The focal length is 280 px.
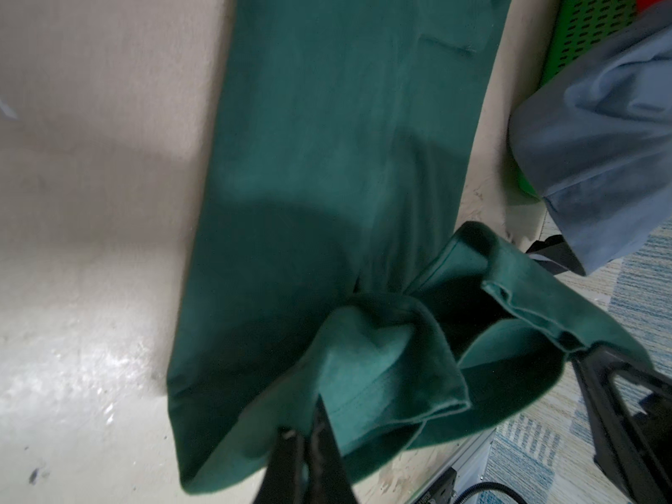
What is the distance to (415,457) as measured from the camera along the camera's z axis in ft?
1.239

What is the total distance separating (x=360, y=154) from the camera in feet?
0.534

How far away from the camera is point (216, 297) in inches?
5.24

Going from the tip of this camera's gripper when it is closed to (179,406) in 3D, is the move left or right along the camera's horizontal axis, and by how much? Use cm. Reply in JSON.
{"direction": "left", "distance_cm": 6.6}

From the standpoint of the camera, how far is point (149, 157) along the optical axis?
4.19 inches

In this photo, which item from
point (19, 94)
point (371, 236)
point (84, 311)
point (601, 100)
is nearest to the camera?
point (19, 94)

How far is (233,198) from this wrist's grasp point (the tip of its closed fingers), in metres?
0.086

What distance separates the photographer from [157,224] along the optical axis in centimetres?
11.4

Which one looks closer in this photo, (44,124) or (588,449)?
(44,124)

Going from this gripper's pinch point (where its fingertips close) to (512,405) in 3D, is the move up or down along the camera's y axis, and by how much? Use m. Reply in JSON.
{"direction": "down", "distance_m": 0.035}

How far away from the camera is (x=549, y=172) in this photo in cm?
30.1

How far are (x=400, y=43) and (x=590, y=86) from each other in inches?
7.71

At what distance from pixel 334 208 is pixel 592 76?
0.837ft

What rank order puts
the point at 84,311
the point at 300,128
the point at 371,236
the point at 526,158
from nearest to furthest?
the point at 84,311, the point at 300,128, the point at 371,236, the point at 526,158

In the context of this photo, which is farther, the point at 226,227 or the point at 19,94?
the point at 226,227

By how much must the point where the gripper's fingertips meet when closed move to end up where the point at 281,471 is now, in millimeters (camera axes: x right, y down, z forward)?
(-1, -1, -30)

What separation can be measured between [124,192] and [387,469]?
363 mm

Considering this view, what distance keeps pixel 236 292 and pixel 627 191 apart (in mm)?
340

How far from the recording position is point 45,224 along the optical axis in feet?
0.293

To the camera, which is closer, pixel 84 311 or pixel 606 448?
pixel 84 311

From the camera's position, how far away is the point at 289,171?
0.137 meters

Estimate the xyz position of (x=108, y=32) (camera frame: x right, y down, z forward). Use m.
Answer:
(-0.081, -0.073, 0.089)

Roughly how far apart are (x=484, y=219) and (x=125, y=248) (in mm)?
349

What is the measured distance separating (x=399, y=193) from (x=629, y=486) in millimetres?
201

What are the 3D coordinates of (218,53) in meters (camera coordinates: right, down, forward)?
(-0.051, -0.080, 0.115)

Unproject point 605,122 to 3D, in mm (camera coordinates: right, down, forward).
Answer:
(226, -103, 265)

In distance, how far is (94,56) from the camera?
8.8 cm
